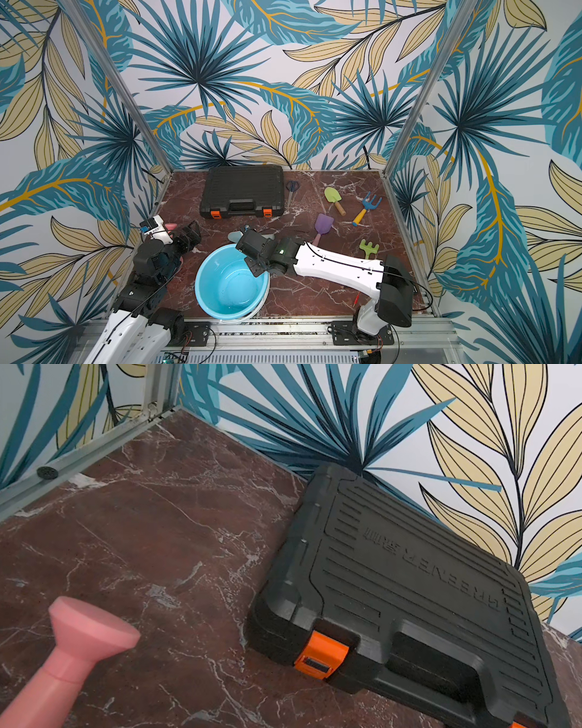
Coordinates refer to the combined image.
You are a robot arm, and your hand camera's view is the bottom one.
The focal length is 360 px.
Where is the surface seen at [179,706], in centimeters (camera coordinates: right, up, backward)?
(-8.6, -12.2, -30.7)

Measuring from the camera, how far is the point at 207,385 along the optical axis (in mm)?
599

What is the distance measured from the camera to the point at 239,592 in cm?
40.2

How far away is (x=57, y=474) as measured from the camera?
1.598 feet

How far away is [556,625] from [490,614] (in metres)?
0.356

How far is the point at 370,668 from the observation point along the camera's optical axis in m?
0.317

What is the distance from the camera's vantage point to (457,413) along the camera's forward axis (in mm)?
495

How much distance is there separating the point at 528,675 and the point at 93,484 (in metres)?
0.513

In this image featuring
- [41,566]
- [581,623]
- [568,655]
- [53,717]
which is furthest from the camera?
[581,623]

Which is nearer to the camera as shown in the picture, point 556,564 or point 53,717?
point 53,717

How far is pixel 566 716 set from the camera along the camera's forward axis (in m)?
0.336

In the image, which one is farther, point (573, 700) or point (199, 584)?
point (573, 700)

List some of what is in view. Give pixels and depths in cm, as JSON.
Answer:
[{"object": "watering can", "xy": [32, 711], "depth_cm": 19.6}]

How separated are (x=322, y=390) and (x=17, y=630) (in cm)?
43.5

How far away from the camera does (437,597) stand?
0.392 meters

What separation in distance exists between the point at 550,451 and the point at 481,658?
0.330 m

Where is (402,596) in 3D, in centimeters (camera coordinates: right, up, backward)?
(12.0, -5.1, -36.9)

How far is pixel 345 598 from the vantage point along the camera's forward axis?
13.32 inches
